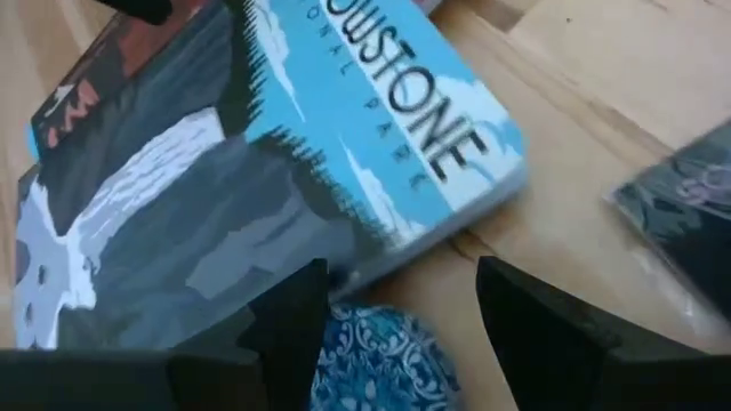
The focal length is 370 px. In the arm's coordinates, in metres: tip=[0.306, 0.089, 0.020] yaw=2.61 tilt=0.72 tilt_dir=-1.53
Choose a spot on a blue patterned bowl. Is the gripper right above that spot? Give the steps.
Blue patterned bowl: at (371, 360)
Where the gripper would land: (431, 275)
Offset right in the picture ≈ -0.006 m
Offset up in the picture ≈ -0.025 m
Picture right, in the arm's axes = (cos(yaw), sin(yaw)) = (cos(2.61), sin(2.61)) = (-0.862, 0.507)
Picture up, in the arm's axes = (-sin(yaw), cos(yaw)) = (-0.507, -0.862)
Move = offset right × picture right + offset up × picture up = -0.006 × (-0.862, 0.507) + (-0.025) × (-0.507, -0.862) = (0.018, 0.019) m
New position = tip + move = (0.306, 0.089) + (0.018, 0.019) = (0.324, 0.108) m
Length of the move = √(0.018² + 0.019²) = 0.026 m
Lined up (within 0.02 m)? 0.026 ≥ 0.02, so no
